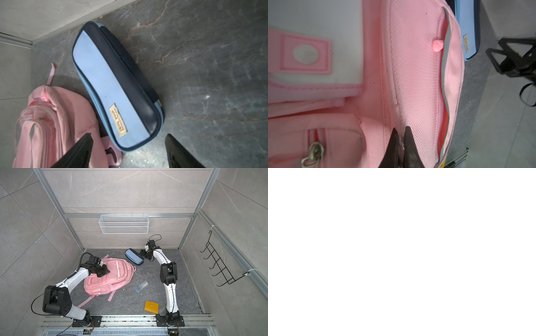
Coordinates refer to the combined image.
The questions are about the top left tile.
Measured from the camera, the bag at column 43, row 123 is 0.220 m away.
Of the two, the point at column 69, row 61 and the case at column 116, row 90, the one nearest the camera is the case at column 116, row 90.
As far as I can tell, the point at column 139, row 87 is 0.138 m from the camera.
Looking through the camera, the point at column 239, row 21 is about 0.115 m away.
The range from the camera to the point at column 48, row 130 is 0.215 m.
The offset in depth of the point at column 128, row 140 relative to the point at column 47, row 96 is -0.110 m.
